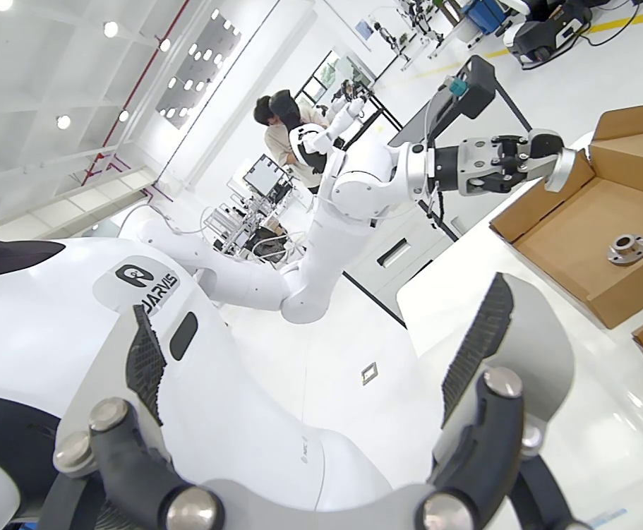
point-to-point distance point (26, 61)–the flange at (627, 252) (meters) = 5.32
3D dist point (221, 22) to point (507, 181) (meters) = 5.93
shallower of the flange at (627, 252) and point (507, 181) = point (507, 181)
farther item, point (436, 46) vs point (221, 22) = point (221, 22)
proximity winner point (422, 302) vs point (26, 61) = point (422, 302)
